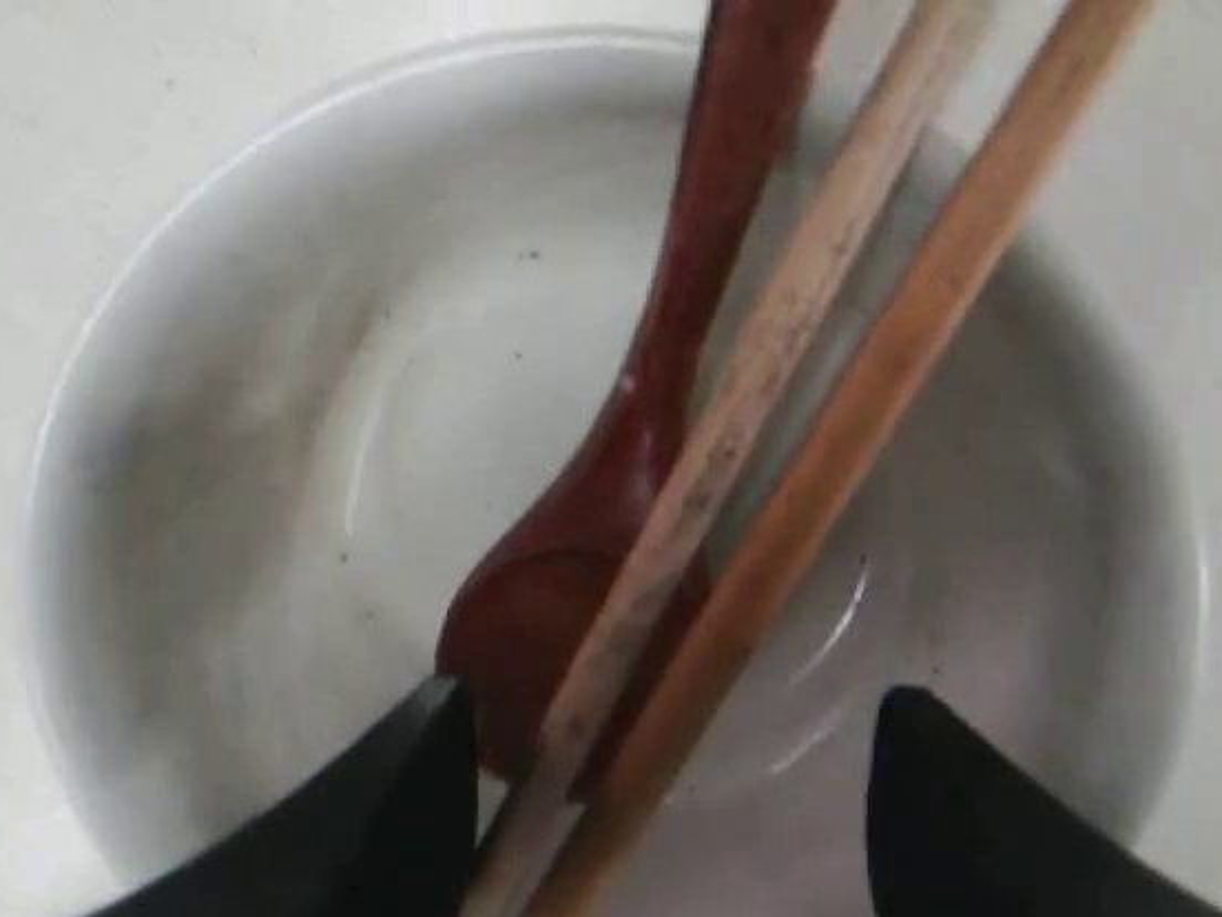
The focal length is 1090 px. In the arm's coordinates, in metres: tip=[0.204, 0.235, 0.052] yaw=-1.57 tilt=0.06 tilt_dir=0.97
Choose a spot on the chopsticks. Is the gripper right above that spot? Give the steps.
Chopsticks: at (879, 377)
Going straight down, the gripper lands at: (658, 793)
Gap right in the picture: about 0.020 m
Gap up in the picture: about 0.048 m
Picture right, in the arm's axes = (cos(yaw), sin(yaw)) = (cos(-1.57), sin(-1.57)) = (0.001, -1.000)
Picture up, in the arm's axes = (-sin(yaw), cos(yaw)) = (1.000, 0.001)
Move = gap right * picture right + gap up * picture up = 0.020 * (0.001, -1.000) + 0.048 * (1.000, 0.001) = (0.048, -0.020) m
Target = tip + move = (0.204, 0.235) + (0.048, -0.020) = (0.252, 0.215) m
Distance to move = sqrt(0.048^2 + (-0.020)^2) = 0.052 m
Lined up (within 0.02 m)? 0.052 >= 0.02, so no
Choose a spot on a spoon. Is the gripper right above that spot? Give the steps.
Spoon: at (636, 424)
Going straight down, the gripper lands at: (658, 793)
Gap right in the picture: about -0.004 m
Gap up in the picture: about 0.037 m
Picture right, in the arm's axes = (cos(yaw), sin(yaw)) = (cos(-1.57), sin(-1.57)) = (0.001, -1.000)
Picture up, in the arm's axes = (-sin(yaw), cos(yaw)) = (1.000, 0.001)
Move = gap right * picture right + gap up * picture up = -0.004 * (0.001, -1.000) + 0.037 * (1.000, 0.001) = (0.037, 0.004) m
Target = tip + move = (0.204, 0.235) + (0.037, 0.004) = (0.241, 0.239) m
Distance to move = sqrt(0.037^2 + 0.004^2) = 0.037 m
Lined up (within 0.02 m)? 0.037 >= 0.02, so no
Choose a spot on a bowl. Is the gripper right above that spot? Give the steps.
Bowl: at (206, 444)
Going straight down, the gripper lands at: (658, 793)
Gap right in the picture: about -0.057 m
Gap up in the picture: about 0.031 m
Picture right, in the arm's axes = (cos(yaw), sin(yaw)) = (cos(-1.57), sin(-1.57)) = (0.001, -1.000)
Picture up, in the arm's axes = (-sin(yaw), cos(yaw)) = (1.000, 0.001)
Move = gap right * picture right + gap up * picture up = -0.057 * (0.001, -1.000) + 0.031 * (1.000, 0.001) = (0.031, 0.057) m
Target = tip + move = (0.204, 0.235) + (0.031, 0.057) = (0.235, 0.292) m
Distance to move = sqrt(0.031^2 + 0.057^2) = 0.065 m
Lined up (within 0.02 m)? 0.065 >= 0.02, so no
